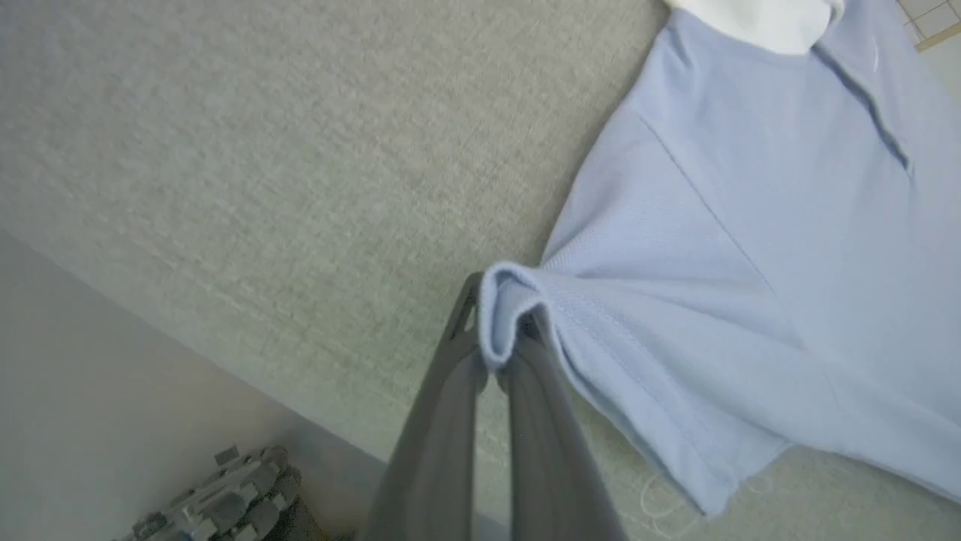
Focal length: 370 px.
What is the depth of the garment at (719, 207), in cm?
15.8
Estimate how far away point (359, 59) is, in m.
0.12
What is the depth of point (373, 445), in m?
0.13
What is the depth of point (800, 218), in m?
0.16
